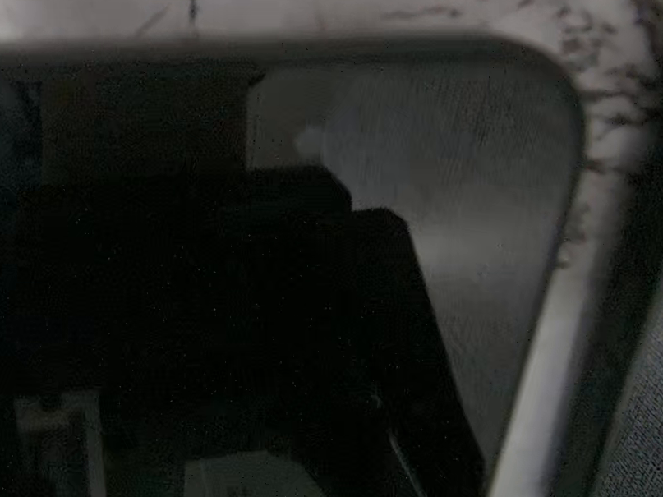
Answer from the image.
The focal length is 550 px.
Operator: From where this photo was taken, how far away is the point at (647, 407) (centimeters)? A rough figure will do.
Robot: 10cm.
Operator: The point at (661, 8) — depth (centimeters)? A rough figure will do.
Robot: 8cm.
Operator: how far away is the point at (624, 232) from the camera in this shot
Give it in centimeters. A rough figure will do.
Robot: 9cm.
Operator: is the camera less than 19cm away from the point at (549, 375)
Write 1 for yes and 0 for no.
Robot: 1
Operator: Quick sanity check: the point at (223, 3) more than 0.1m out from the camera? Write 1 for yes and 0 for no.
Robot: 0
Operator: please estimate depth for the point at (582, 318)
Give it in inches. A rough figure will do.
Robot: 4in.
